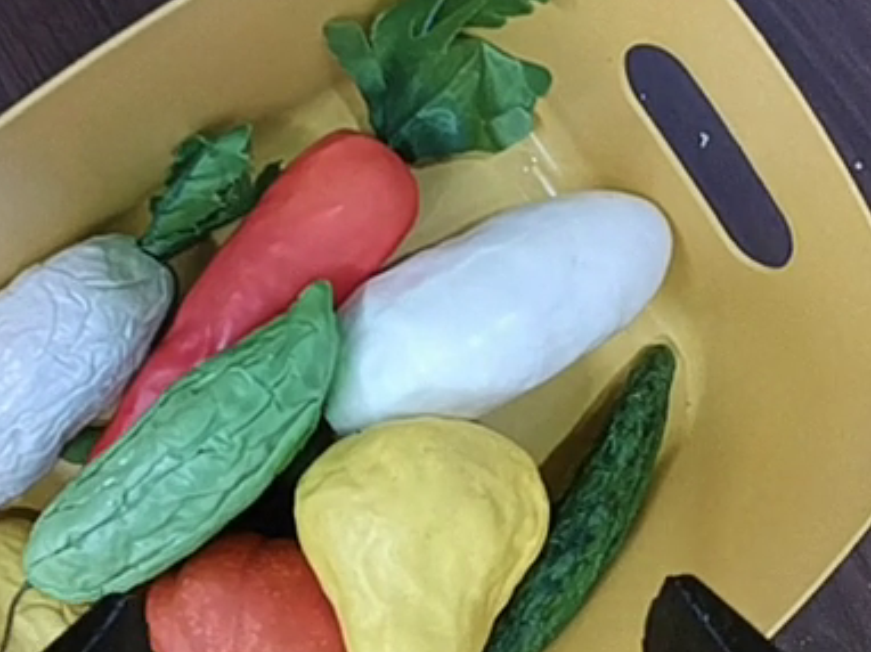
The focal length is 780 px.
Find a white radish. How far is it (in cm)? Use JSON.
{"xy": [473, 322], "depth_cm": 22.2}
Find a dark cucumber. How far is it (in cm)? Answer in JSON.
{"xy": [593, 518], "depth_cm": 22.8}
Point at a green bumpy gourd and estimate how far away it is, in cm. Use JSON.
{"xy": [240, 416], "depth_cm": 20.2}
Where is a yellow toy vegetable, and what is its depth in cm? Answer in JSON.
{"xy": [422, 516], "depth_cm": 18.6}
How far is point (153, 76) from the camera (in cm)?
18.3
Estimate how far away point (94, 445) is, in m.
0.240
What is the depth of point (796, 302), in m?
0.213
